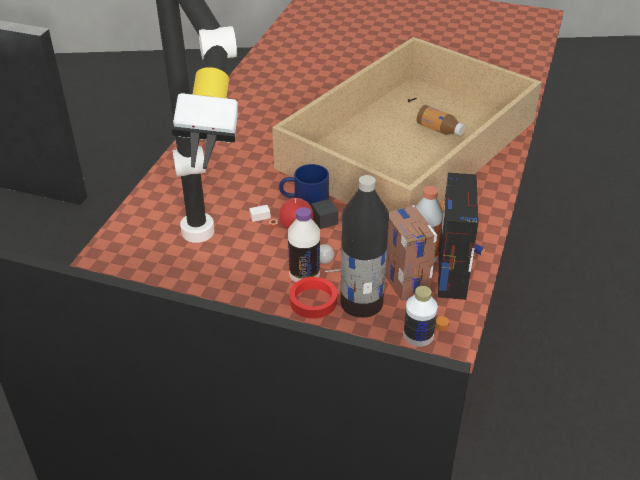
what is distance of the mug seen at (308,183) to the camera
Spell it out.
six feet
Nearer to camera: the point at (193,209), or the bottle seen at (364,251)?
the bottle seen at (364,251)
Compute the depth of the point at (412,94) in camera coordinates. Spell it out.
eight feet
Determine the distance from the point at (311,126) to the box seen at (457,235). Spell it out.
two feet
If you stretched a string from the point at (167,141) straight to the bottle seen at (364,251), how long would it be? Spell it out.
seven feet
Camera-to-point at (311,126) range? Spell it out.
seven feet
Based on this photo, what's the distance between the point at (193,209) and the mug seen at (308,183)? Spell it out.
one foot
